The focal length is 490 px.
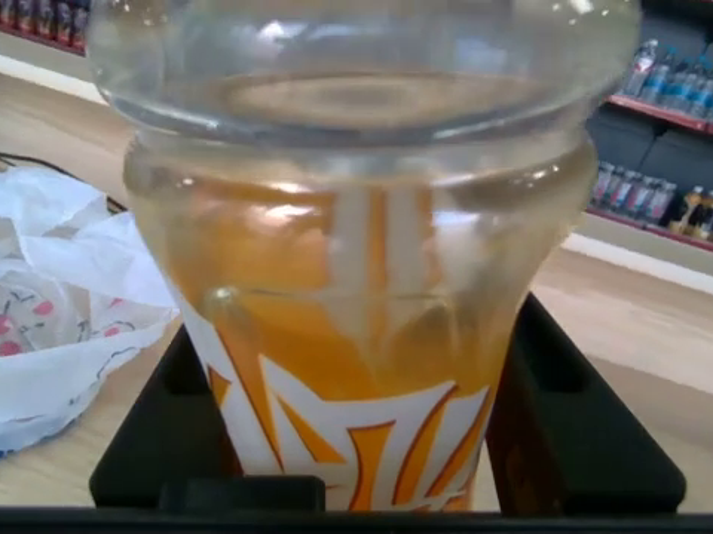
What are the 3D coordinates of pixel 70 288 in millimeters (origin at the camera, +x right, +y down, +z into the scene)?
(-243, 19, 395)

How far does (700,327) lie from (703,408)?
9.9cm

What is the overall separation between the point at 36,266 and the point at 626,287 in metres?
0.613

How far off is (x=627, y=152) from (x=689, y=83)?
10.87 inches

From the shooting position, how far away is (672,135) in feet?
5.936

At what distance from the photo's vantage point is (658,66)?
1.678 metres

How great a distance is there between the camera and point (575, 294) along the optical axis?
1.995 ft

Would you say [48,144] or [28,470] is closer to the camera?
[28,470]

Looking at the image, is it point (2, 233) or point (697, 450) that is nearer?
point (2, 233)

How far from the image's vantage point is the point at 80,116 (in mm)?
588

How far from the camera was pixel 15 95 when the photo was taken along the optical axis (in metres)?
0.584

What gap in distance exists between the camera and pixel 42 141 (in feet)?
2.006

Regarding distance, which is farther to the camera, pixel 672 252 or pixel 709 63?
pixel 709 63

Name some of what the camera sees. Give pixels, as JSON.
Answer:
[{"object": "bottle", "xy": [363, 318]}]

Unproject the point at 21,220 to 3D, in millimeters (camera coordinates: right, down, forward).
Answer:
(-254, -35, 348)

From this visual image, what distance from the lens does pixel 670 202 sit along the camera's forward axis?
1842 mm

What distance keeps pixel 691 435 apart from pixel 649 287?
0.547 ft

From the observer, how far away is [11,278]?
405mm
